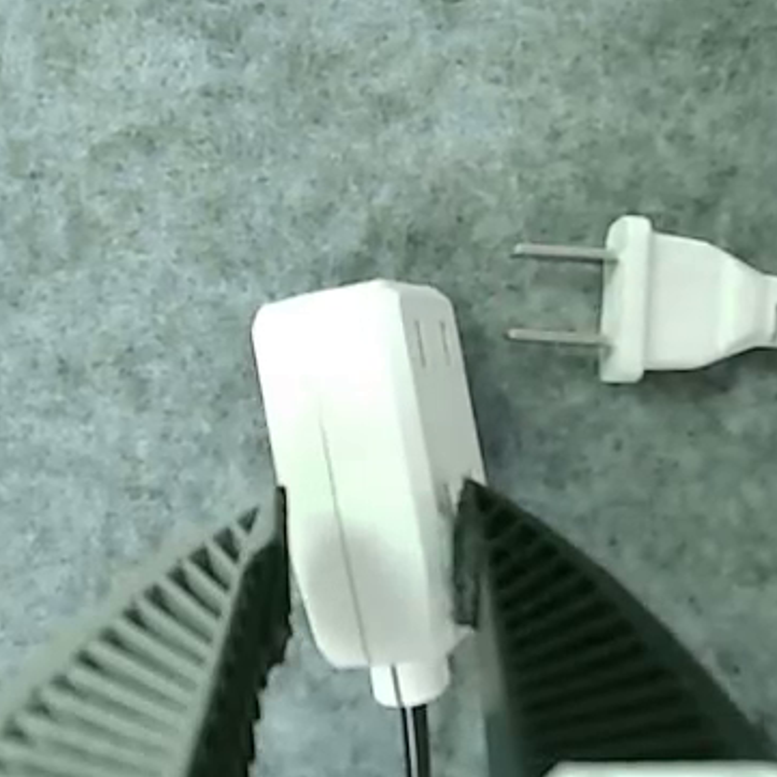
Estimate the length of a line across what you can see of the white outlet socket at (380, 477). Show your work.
True size ≈ 5.6 cm
Edge pixels: (346, 287), (421, 702)
Size in pixels = sqrt((421 - 346)^2 + (702 - 287)^2) = 422 px
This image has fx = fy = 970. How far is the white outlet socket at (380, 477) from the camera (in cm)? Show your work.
Distance from the camera = focal length * true size / size in pixels = 970 * 5.6 / 422 = 12.9 cm
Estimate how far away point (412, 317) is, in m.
0.129
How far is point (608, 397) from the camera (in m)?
0.150
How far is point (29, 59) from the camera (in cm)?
15.7
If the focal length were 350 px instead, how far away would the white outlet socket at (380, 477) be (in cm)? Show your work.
Distance from the camera = focal length * true size / size in pixels = 350 * 5.6 / 422 = 4.6 cm
